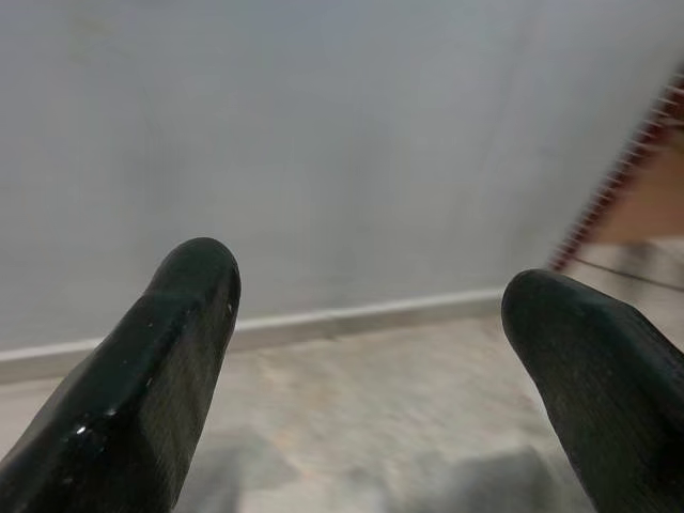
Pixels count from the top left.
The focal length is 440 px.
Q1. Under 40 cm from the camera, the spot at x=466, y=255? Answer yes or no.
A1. no

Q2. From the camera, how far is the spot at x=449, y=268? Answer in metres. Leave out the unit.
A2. 0.913

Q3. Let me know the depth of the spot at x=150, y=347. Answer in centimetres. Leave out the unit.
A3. 6.1

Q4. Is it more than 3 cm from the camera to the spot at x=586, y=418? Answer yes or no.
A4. yes

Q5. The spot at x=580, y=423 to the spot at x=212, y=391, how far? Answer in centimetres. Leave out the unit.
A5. 7.0

